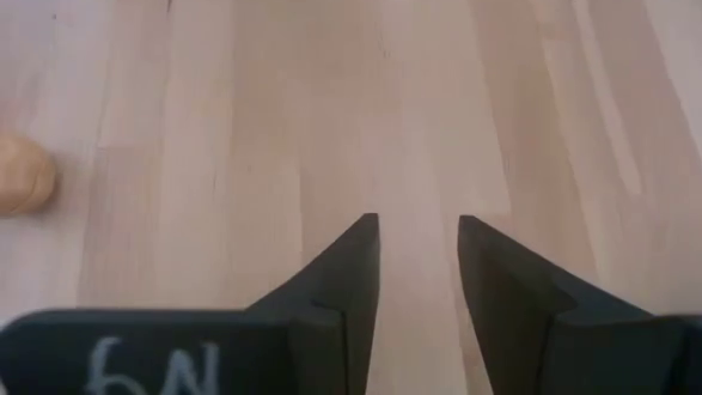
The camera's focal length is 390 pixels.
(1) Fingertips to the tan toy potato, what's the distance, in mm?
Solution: 262
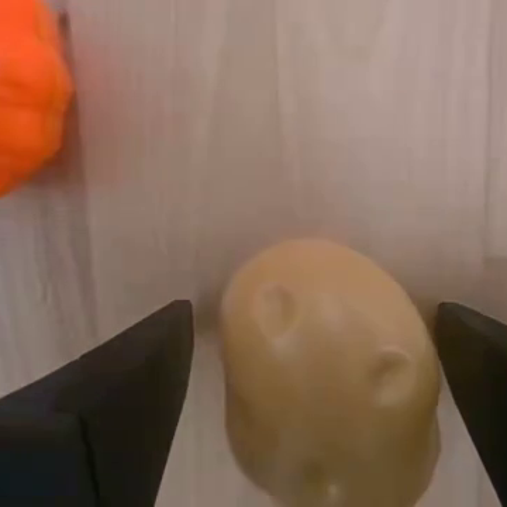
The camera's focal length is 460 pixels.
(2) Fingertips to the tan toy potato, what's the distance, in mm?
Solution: 21
